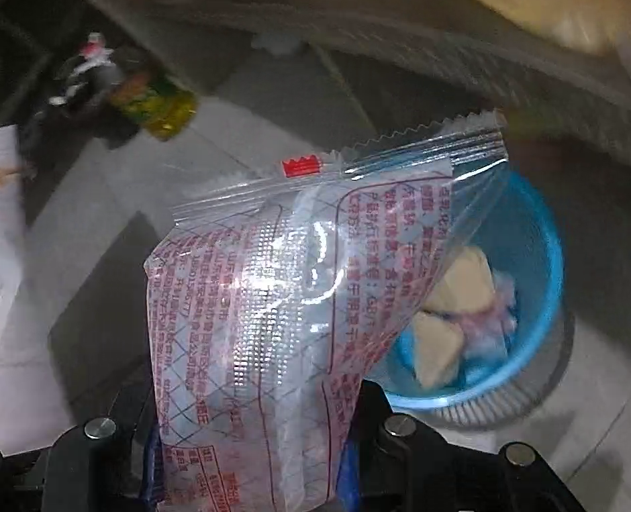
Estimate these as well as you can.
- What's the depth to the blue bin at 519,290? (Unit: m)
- ~0.42 m
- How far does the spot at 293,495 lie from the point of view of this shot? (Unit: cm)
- ~8 cm
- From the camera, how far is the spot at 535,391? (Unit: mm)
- ~442 mm
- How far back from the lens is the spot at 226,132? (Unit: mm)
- ~938 mm
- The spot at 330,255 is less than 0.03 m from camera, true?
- no
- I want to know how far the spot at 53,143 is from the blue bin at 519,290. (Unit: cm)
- ~159 cm
